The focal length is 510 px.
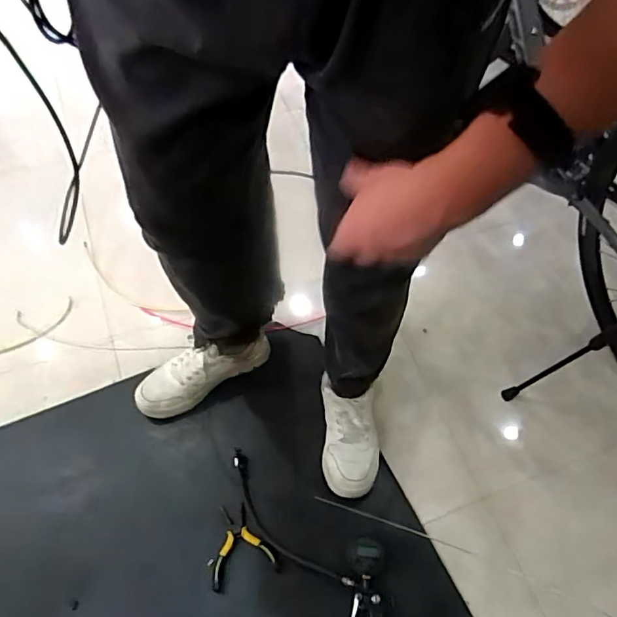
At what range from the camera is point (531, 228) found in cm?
131.5

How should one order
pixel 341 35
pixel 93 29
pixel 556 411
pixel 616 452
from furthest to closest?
pixel 556 411
pixel 616 452
pixel 93 29
pixel 341 35

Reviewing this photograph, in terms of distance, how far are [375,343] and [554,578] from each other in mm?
564

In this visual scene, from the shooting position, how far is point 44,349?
117.7cm

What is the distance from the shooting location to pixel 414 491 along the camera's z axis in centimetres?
94.5

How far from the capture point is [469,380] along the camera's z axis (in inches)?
42.97

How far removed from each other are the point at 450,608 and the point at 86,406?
0.818 meters

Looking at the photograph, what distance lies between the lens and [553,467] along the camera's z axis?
3.303ft

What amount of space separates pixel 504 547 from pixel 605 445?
0.324 meters

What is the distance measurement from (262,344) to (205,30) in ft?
2.284

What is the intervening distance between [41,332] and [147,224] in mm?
684

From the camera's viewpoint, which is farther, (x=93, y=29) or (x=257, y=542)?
(x=257, y=542)

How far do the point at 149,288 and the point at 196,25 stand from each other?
0.839 metres

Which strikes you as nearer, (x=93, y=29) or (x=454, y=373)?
(x=93, y=29)

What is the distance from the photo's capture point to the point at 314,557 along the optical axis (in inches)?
34.58

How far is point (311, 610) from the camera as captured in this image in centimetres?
82.9

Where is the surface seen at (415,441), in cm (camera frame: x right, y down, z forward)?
(21.8, 27.0, 100.1)

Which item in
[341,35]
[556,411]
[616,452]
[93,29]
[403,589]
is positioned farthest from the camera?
[556,411]

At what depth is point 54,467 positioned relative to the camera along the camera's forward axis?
1.020m

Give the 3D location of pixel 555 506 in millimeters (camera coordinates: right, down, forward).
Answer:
(494, 396, 949)

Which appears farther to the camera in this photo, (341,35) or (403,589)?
(403,589)

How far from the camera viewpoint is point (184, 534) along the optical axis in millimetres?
903

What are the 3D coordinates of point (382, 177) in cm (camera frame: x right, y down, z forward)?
(6.1, -10.2, 42.2)
